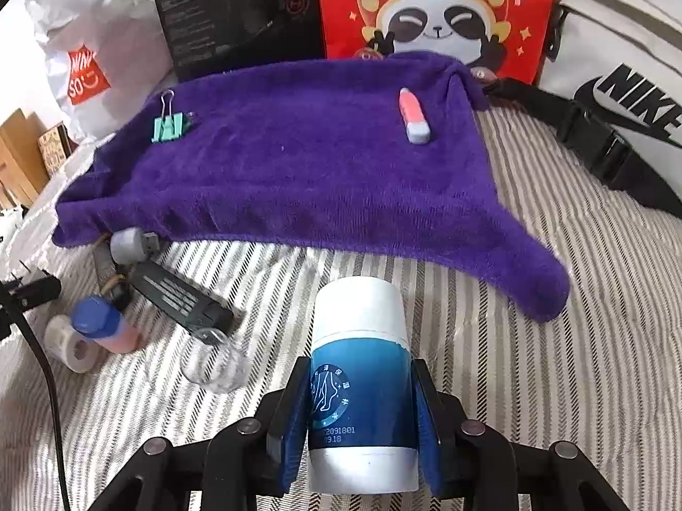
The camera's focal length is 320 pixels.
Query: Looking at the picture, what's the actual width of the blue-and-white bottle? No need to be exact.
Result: 33 millimeters
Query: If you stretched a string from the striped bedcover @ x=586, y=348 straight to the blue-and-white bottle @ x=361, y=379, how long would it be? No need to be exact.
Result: 120 millimeters
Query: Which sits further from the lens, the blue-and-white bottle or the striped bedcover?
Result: the striped bedcover
